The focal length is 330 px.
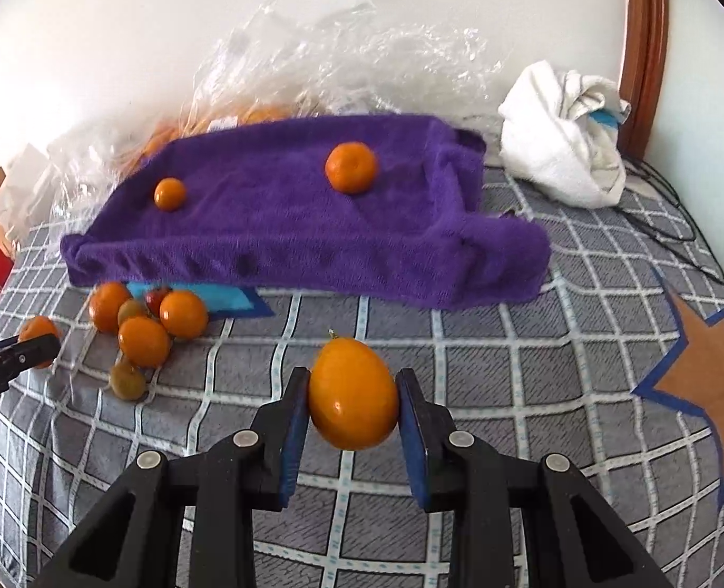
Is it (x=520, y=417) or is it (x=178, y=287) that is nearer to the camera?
(x=520, y=417)

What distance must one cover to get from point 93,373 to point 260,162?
264 mm

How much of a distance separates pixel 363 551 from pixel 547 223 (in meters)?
0.254

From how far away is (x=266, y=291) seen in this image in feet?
0.684

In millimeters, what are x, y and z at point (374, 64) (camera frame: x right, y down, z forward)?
(18, -290, 335)

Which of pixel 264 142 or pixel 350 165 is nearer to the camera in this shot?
pixel 350 165

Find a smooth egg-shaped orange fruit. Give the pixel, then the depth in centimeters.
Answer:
(352, 402), 9.8 centimeters

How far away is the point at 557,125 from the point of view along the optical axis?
0.215 meters

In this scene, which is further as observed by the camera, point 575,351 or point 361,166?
point 361,166

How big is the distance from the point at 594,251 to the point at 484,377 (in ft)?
0.493

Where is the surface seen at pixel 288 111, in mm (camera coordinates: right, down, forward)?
(-95, -238, 370)

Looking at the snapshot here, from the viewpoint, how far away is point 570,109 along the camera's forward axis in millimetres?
223

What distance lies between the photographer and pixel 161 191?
10.28 inches

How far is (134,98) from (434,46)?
0.508 metres

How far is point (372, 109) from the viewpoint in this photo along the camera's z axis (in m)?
0.328

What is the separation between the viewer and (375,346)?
0.172 metres

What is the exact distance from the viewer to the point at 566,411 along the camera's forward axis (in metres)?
0.137

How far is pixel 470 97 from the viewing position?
0.346m
